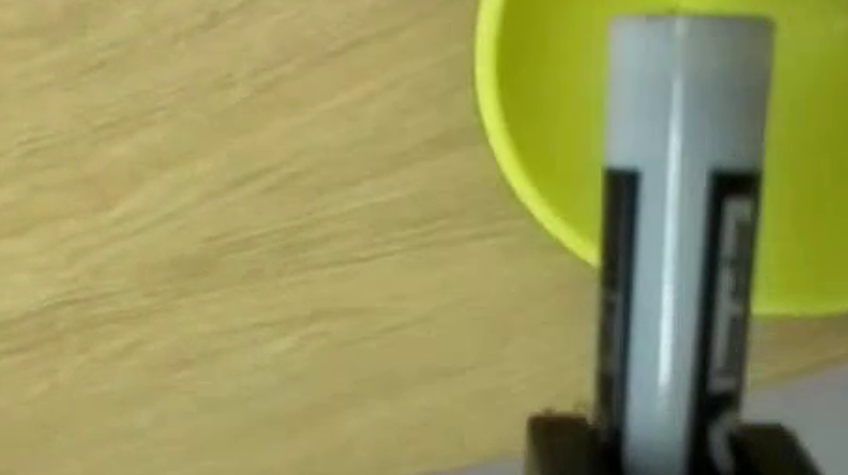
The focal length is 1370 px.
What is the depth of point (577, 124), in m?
0.360
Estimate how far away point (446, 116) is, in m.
0.440
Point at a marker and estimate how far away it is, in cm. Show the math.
Pixel: (687, 60)
Endpoints: (599, 336), (745, 341)
Size in the image = √((745 - 599)² + (341 - 336)²) = 146 px
Actual size ≈ 1.6 cm
Distance from the camera = focal length · actual size / size in the image = 1370 · 1.6 / 146 = 15.0 cm
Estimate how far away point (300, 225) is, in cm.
47.4
